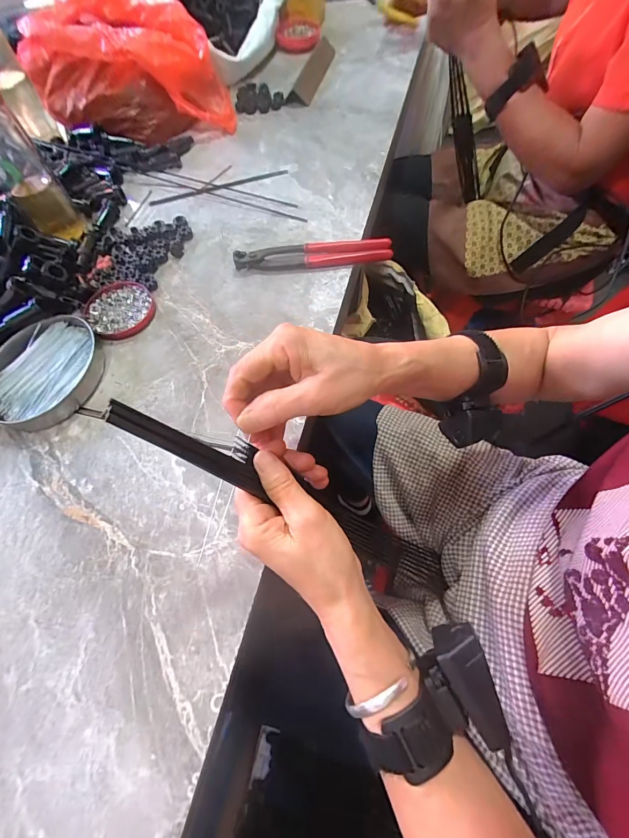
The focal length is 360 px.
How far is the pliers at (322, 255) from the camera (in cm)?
47.4
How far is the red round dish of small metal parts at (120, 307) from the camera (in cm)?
44.9
